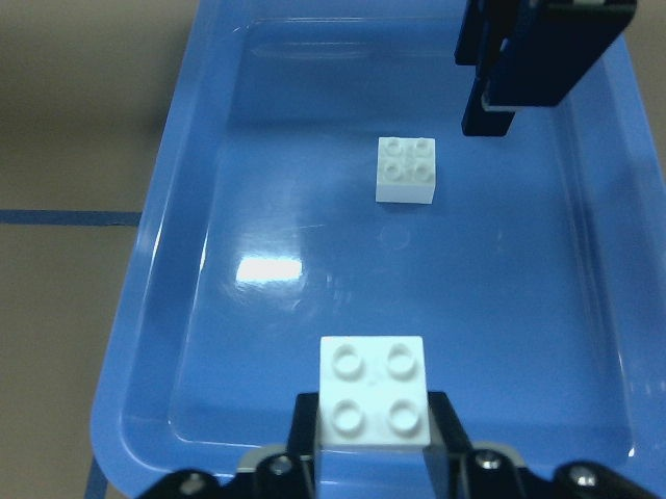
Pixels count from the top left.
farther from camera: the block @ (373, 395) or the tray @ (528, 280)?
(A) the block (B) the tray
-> B
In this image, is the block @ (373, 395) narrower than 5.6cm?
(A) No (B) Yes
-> B
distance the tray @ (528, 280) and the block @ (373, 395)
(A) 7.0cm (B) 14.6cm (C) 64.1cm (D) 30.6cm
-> B
